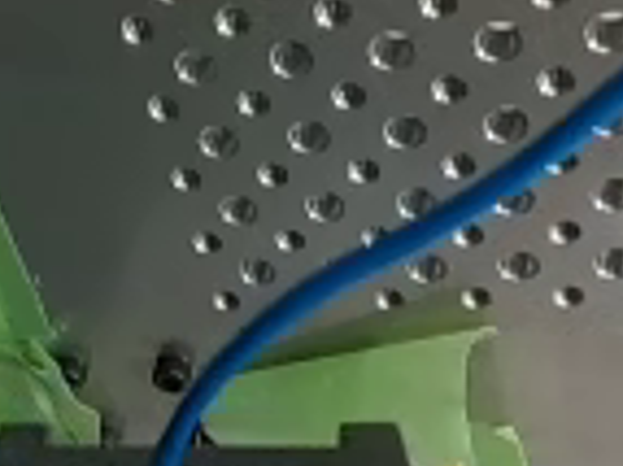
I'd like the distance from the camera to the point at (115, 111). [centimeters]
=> 29.0 centimeters
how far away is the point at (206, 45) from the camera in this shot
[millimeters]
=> 273 millimeters
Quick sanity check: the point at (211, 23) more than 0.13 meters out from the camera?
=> Yep
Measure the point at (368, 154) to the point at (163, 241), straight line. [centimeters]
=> 5.9 centimeters
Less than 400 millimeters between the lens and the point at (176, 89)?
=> Yep
